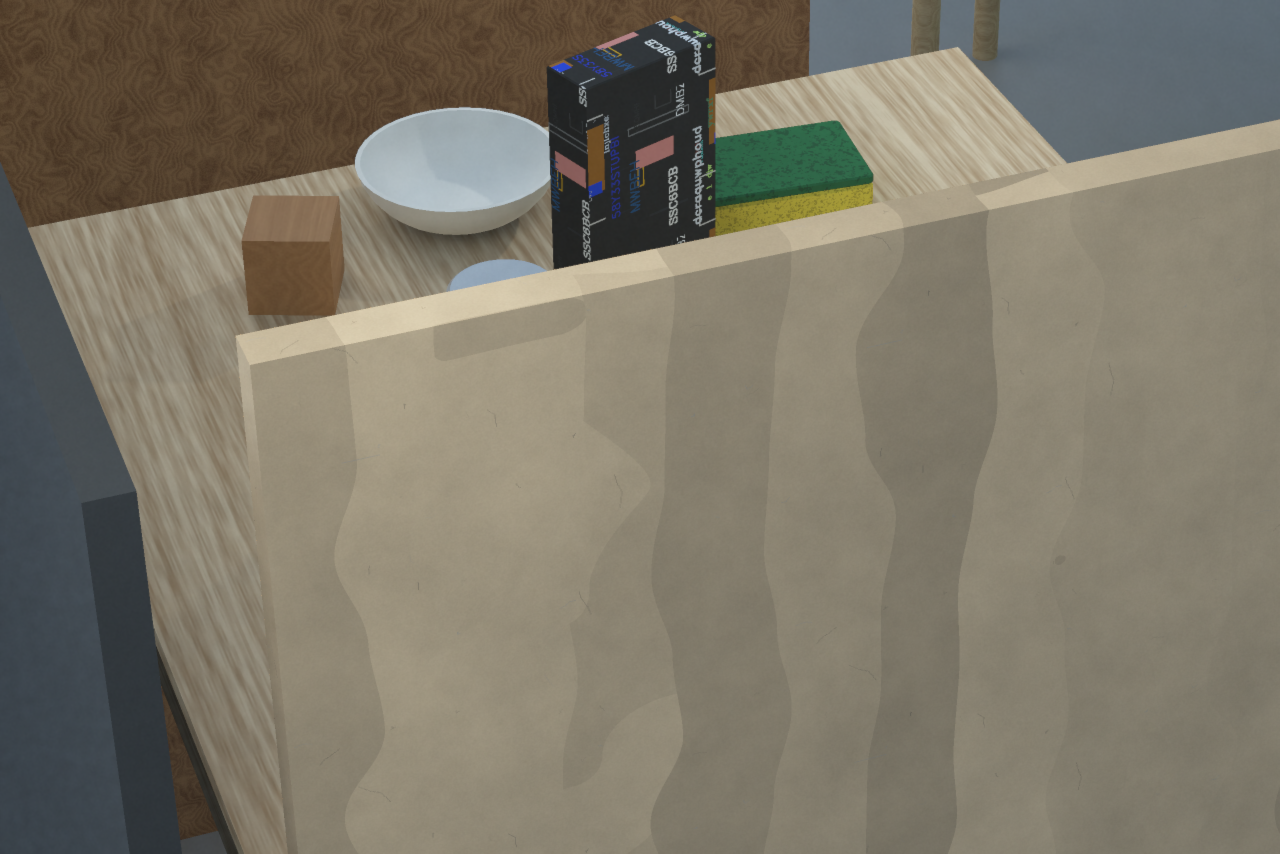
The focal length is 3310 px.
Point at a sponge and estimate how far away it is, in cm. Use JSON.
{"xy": [788, 176], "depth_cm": 196.0}
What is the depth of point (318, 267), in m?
1.882
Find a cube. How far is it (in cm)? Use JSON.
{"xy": [293, 255], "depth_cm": 187.8}
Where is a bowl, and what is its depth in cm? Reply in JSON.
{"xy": [456, 169], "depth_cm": 202.0}
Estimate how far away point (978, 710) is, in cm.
138.3
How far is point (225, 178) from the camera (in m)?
2.334
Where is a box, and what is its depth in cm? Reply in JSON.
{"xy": [633, 144], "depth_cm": 180.6}
